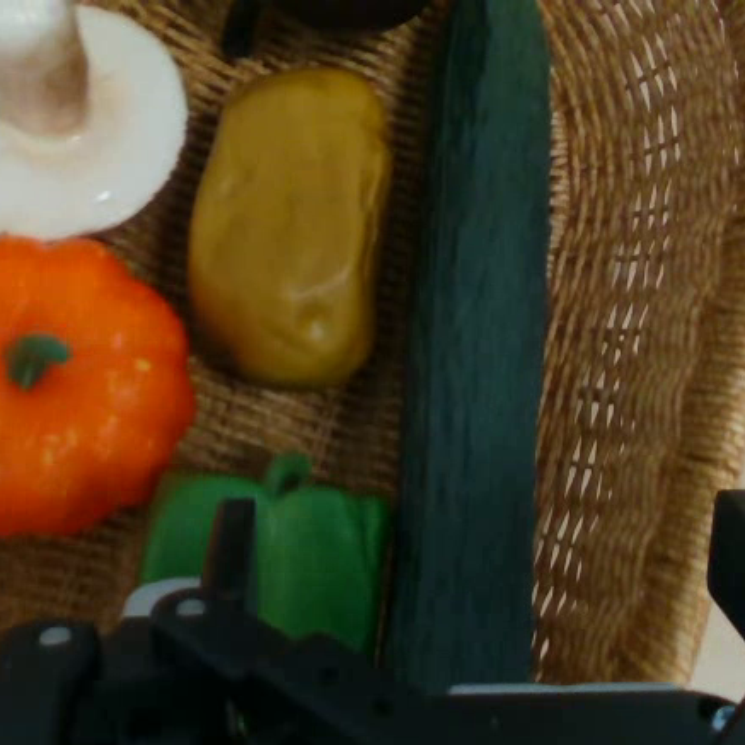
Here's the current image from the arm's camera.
How wide is the yellow-brown potato from the gripper's point of view in centimetres? Return JSON.
=> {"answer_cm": 5.1}
In the real world, how long is the yellow-brown potato in centimetres? Return JSON.
=> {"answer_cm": 8.9}
Out of the oval woven wicker basket and the green vegetable located at <321, 536>, which is closer in? Return JSON.
=> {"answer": "green vegetable"}
